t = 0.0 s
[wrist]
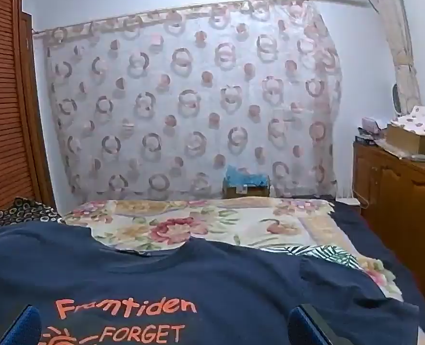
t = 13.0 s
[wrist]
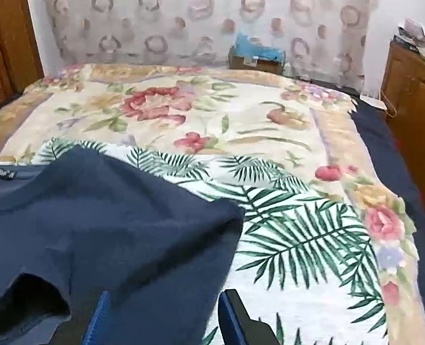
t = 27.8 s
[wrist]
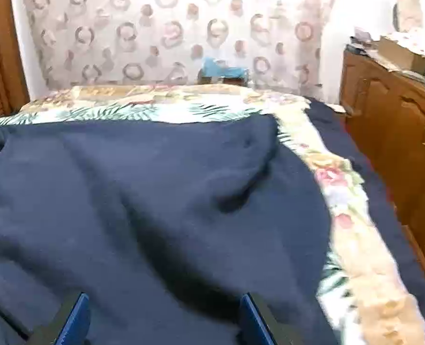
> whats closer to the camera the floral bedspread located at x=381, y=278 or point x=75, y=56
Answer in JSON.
{"result": "floral bedspread located at x=381, y=278"}
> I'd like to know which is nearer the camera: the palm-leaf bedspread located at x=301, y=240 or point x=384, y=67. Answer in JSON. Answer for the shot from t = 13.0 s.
{"result": "palm-leaf bedspread located at x=301, y=240"}
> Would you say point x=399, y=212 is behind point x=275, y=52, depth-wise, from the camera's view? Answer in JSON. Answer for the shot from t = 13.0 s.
{"result": false}
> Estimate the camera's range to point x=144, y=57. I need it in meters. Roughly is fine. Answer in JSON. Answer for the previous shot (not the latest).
{"result_m": 1.9}
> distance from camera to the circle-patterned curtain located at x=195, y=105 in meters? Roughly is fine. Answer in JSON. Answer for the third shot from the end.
{"result_m": 2.2}
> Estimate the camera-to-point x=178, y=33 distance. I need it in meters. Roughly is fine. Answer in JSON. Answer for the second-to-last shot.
{"result_m": 1.8}
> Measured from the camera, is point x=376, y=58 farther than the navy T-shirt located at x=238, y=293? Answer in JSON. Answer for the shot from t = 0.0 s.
{"result": true}
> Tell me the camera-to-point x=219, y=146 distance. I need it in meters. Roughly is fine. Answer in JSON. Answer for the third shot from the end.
{"result_m": 2.2}
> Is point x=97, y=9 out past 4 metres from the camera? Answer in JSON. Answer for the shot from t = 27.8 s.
{"result": false}
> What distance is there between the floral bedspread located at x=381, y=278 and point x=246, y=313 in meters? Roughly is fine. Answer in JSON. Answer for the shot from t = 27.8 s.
{"result_m": 0.5}
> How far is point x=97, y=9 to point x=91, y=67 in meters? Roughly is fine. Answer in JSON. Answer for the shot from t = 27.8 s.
{"result_m": 0.5}
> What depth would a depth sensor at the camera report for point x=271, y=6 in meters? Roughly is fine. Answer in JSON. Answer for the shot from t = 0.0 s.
{"result_m": 2.0}
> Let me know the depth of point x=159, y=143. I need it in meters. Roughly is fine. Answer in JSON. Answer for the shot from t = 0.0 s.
{"result_m": 2.2}
